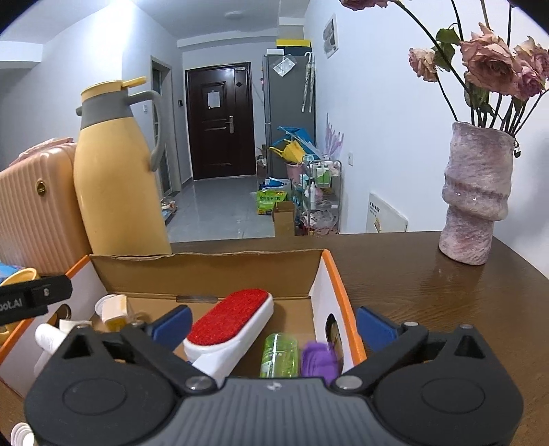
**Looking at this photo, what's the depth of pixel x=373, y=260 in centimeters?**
~38.9 cm.

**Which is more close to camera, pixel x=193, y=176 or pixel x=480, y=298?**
Pixel x=480, y=298.

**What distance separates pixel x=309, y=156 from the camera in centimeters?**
~206.9 cm.

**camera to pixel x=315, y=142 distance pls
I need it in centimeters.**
~259.2 cm.

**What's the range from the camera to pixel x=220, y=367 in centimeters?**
~16.0 cm.

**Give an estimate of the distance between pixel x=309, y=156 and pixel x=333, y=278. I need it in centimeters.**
~201.7 cm.

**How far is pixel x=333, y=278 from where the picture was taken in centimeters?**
~23.4 cm.

